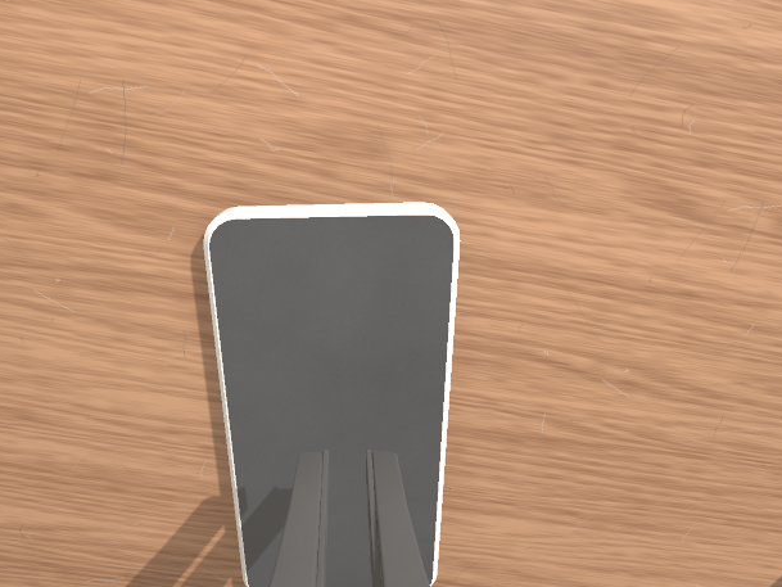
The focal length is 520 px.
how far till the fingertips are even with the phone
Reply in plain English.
It's 1.2 inches.
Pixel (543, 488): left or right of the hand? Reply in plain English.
The answer is right.
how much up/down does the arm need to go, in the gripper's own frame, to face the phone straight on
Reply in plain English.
Nudge it 0.4 inches up.
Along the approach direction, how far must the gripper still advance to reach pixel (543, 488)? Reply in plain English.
Pixel (543, 488) is 1.5 inches ahead.
